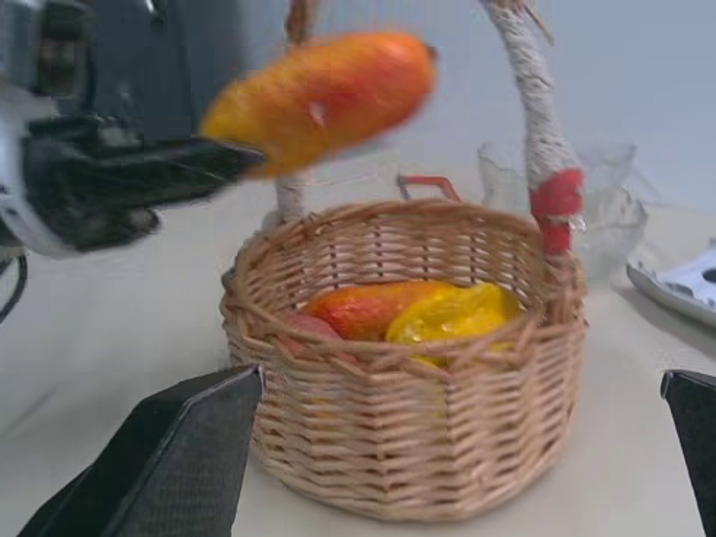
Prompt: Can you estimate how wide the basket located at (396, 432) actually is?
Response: Approx. 16.5 centimeters

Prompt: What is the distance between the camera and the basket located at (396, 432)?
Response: Approx. 24.8 centimeters

